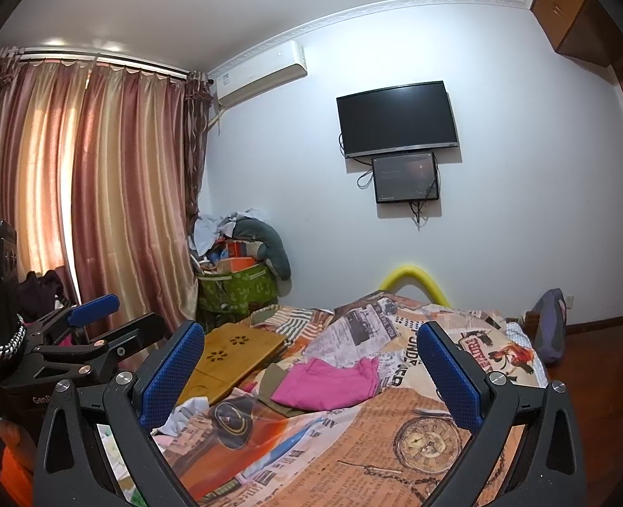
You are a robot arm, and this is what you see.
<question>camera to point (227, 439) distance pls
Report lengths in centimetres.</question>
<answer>41.7 cm.</answer>
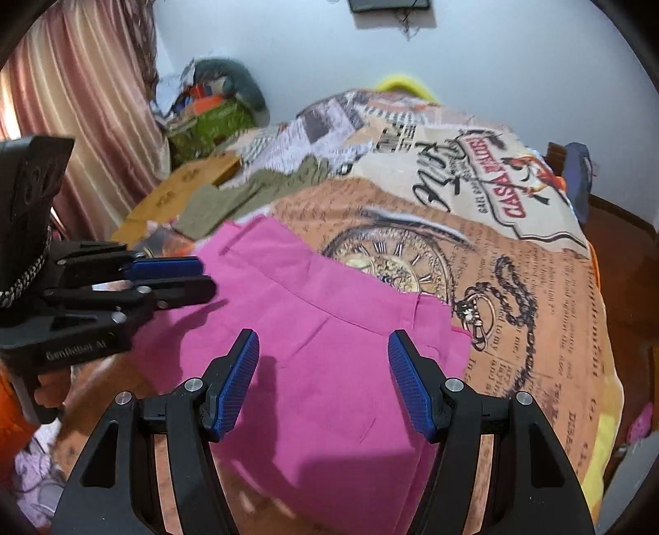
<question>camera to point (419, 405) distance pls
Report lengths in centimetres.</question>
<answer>7.1 cm.</answer>
